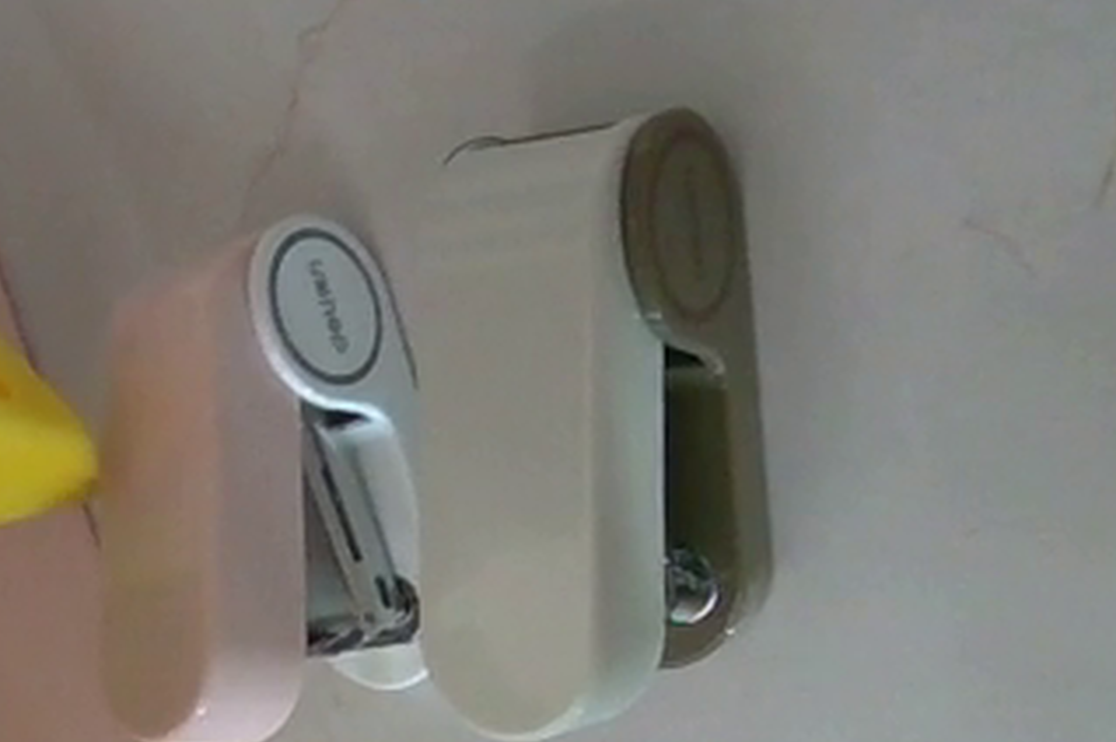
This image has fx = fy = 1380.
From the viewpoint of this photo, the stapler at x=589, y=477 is 13.6 centimeters away.
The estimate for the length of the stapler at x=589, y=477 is 6.0 centimeters.
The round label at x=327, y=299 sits 18.3 centimeters from the camera.
